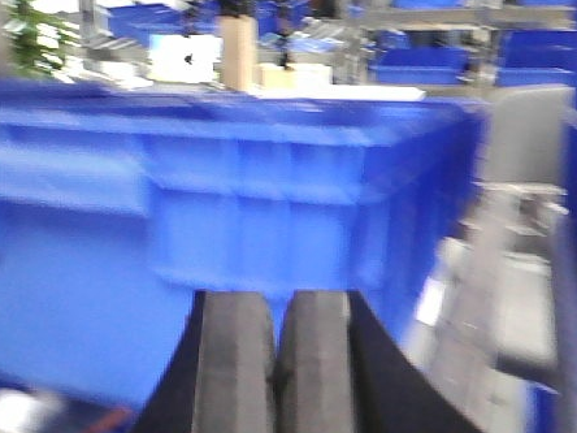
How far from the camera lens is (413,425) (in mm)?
81

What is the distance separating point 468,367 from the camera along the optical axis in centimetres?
44.3

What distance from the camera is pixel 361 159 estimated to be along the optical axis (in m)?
0.29

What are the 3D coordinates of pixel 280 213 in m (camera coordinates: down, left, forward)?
(-0.001, 0.004, 0.304)

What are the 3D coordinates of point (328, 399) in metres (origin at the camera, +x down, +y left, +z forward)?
(0.025, -0.005, 0.091)

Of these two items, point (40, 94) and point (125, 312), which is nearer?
point (125, 312)

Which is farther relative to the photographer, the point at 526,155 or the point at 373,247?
the point at 526,155

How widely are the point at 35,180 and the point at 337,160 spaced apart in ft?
0.49

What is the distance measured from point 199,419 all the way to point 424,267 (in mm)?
451

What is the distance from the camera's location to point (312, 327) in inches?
4.10

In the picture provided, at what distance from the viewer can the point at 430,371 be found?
1.374 feet

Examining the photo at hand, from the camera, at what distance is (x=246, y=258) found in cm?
31.3

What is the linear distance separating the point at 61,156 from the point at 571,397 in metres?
0.31

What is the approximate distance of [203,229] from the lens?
0.32 meters

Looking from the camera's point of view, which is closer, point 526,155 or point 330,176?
point 330,176

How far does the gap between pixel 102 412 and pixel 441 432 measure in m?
0.31

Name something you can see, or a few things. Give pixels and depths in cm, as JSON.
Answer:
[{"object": "large blue crate", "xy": [161, 225], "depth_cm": 32.0}]

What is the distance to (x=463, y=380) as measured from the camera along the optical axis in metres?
0.42
